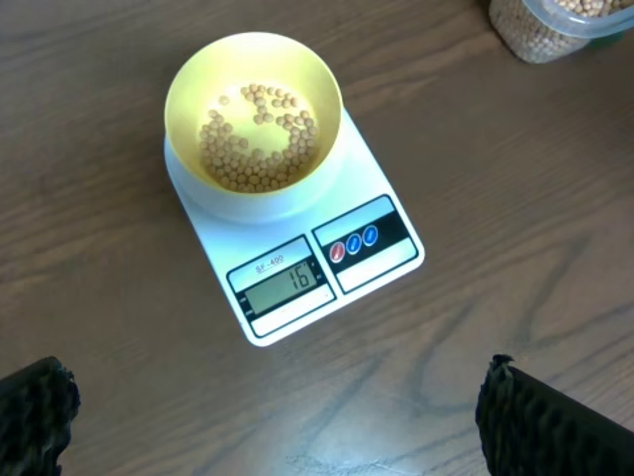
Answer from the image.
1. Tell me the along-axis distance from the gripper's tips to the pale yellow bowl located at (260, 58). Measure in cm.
That'd be 26.6cm.
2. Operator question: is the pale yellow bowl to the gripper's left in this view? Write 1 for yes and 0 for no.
1
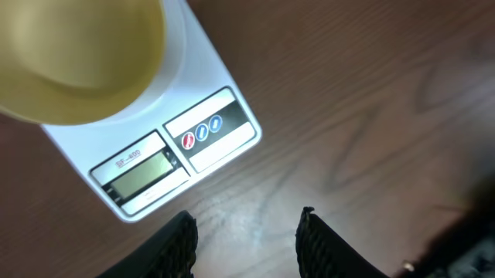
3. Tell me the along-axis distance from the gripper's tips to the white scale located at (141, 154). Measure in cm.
That'd be 11.8cm.
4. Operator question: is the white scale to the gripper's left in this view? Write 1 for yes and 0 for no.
1
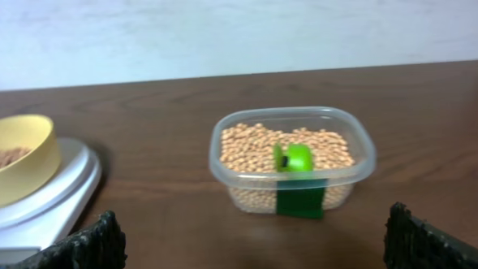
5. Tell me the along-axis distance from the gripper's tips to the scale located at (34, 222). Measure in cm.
That'd be 13.4cm.
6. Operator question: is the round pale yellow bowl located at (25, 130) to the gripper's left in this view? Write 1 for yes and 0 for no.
1
